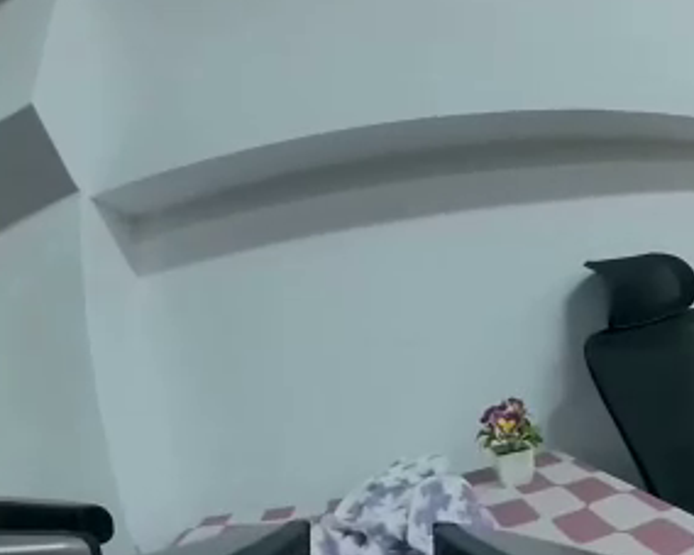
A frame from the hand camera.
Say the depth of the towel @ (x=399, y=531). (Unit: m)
0.405 m from the camera.
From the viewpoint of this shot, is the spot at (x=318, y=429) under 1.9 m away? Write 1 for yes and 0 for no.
1
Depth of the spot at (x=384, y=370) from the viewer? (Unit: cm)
I'd say 77.8 cm.
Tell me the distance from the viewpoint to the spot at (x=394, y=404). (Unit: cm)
Looks like 76.1 cm.
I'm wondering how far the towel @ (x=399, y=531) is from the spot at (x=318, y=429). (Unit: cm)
Around 37.4 cm, point to point.
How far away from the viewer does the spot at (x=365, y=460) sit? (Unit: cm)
About 73.5 cm from the camera.
